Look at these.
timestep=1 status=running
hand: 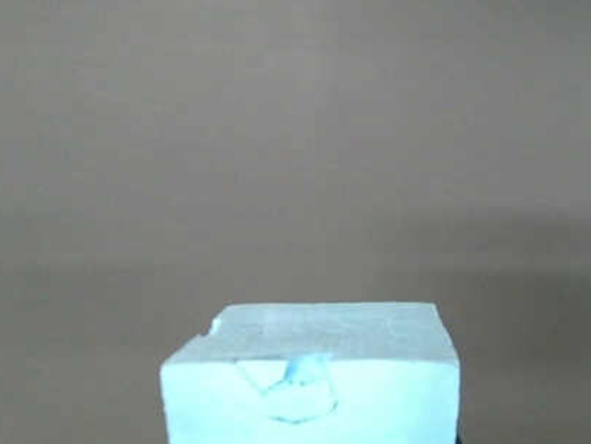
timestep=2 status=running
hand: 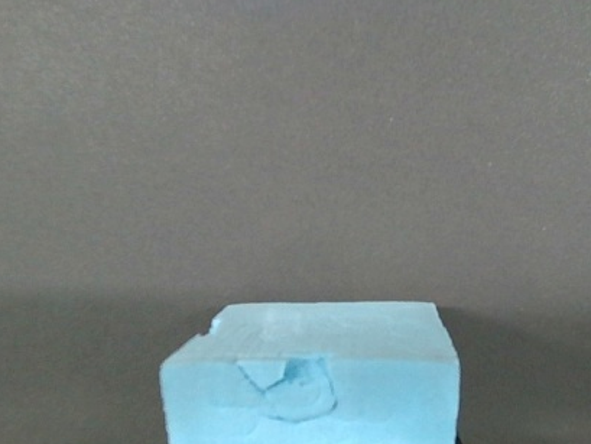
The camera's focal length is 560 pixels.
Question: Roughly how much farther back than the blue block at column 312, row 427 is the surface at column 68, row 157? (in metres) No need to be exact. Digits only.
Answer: 0.08

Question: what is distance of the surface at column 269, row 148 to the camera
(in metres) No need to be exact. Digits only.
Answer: 0.18

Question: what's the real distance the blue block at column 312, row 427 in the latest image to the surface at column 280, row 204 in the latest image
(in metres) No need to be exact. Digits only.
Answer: 0.09

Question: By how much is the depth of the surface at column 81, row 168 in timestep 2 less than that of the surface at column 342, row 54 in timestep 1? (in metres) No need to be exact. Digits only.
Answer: 0.20

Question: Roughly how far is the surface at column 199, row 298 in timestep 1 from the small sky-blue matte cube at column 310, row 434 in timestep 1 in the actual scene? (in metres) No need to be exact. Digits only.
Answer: 0.35

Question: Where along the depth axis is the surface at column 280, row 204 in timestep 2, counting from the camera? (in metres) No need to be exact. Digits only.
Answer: 0.18

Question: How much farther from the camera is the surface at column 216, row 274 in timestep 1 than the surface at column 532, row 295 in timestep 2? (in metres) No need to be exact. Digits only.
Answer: 0.28

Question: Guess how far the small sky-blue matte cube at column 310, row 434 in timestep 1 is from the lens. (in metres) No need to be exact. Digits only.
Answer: 0.11

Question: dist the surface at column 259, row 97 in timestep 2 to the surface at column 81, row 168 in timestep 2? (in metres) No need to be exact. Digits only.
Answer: 0.06

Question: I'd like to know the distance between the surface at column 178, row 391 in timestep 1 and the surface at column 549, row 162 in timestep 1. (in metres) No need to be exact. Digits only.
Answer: 0.35

